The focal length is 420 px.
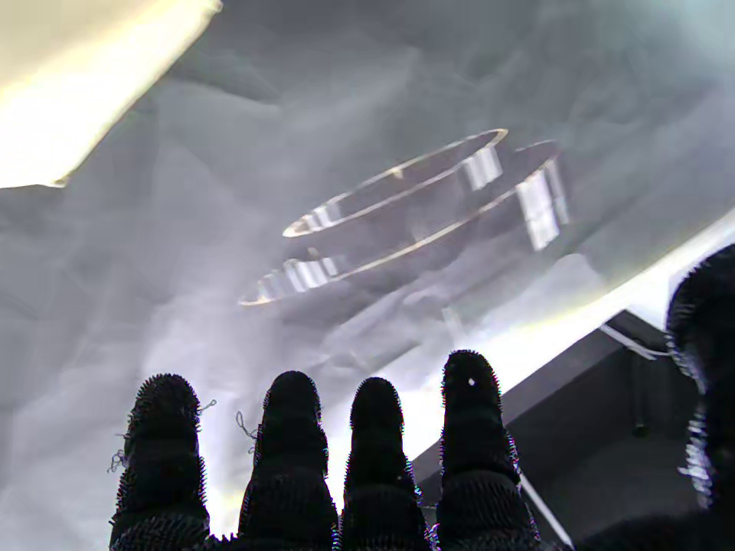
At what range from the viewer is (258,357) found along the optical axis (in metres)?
0.670

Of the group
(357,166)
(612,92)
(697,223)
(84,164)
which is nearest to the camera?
(84,164)

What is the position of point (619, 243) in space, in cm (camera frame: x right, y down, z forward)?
(48.7, -6.1, 80.4)

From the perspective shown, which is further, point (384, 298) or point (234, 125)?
point (384, 298)

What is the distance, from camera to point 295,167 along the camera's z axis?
58.7cm

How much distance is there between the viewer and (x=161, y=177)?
53.1 centimetres

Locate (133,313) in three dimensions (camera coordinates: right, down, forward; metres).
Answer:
(-0.320, 0.052, 0.574)

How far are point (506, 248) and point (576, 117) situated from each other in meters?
0.249

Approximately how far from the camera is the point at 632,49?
0.729 meters

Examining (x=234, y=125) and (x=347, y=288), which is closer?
(x=234, y=125)

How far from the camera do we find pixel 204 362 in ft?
2.096

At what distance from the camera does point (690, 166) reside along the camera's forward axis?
0.836 metres

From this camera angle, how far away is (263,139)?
0.559m

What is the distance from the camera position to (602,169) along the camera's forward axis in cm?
75.2

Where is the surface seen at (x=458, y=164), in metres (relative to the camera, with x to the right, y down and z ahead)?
(0.143, -0.174, 0.656)

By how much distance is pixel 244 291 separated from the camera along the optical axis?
2.050 feet

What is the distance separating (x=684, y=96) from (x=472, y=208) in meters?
0.508

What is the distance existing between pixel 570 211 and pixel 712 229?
1.363 feet

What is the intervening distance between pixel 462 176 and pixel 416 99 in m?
0.138

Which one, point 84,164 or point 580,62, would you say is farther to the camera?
point 580,62

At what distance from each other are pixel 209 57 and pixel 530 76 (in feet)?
1.561

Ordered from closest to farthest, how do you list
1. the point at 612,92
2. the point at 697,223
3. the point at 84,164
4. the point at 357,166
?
the point at 84,164 < the point at 357,166 < the point at 612,92 < the point at 697,223

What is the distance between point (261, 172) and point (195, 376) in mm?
325
